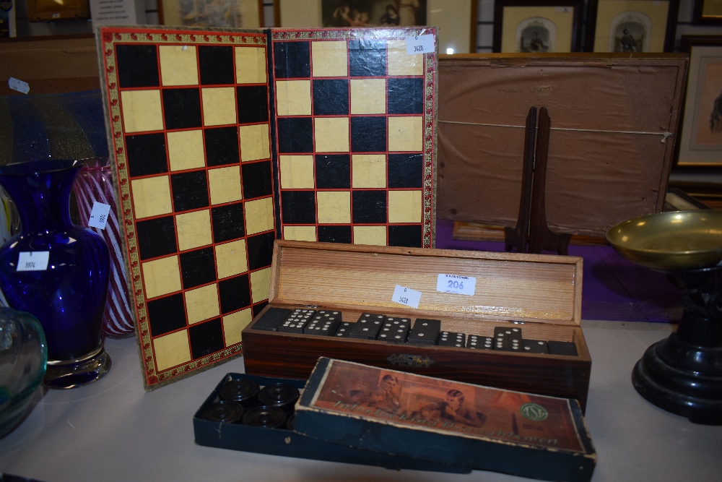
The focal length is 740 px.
How long do you think the open wooden box lid seen at [421, 274] is, in centimeters? Roughly 25.3 cm at its longest.
how big is the cranberry striped glass vase seen at [118, 285] lengthwise
Use centimeters. About 15.4 cm.
If you measured the wooden box of dominoes seen at [424, 315] with a tape, what would you get along its longest side, in centimeters? Around 25.3 cm, longest side.
How long is the folding draughts board, measured along its longest visible side, in centimeters? It measures roughly 31.1 cm.
How much distance separates the camera from the folding draughts board, in centimeters? Estimated at 60.9 cm.
